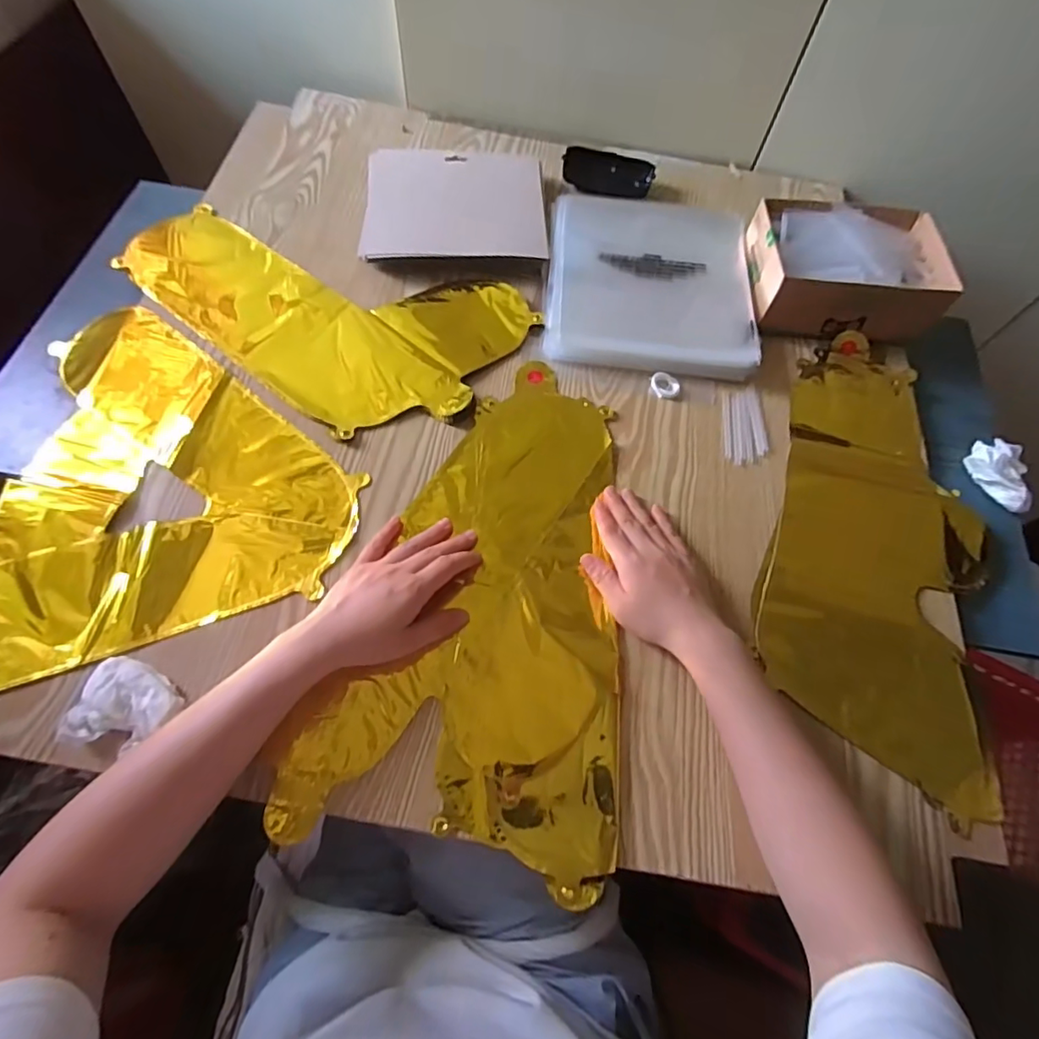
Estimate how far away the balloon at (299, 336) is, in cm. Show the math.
Endpoints: (120, 255), (508, 355)
True span ≈ 41.2 cm
Span in pixels = sqrt((508 - 120)^2 + (355 - 255)^2) = 401 px
Focal length ≈ 550 px
Depth = focal length * true span / span in pixels = 550 * 41.2 / 401 = 56.5 cm
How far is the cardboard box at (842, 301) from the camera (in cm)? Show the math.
Endpoints: (748, 267), (963, 284)
True span ≈ 22.6 cm
Span in pixels = sqrt((963 - 748)^2 + (284 - 267)^2) = 216 px
Depth = focal length * true span / span in pixels = 550 * 22.6 / 216 = 57.5 cm
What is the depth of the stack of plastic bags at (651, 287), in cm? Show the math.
Endpoints: (545, 299), (753, 299)
True span ≈ 22.3 cm
Span in pixels = 753 - 545 = 208 px
Depth = focal length * true span / span in pixels = 550 * 22.3 / 208 = 59.0 cm
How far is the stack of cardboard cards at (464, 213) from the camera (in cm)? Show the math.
Endpoints: (365, 210), (544, 210)
True span ≈ 20.1 cm
Span in pixels = 544 - 365 = 179 px
Depth = focal length * true span / span in pixels = 550 * 20.1 / 179 = 61.8 cm
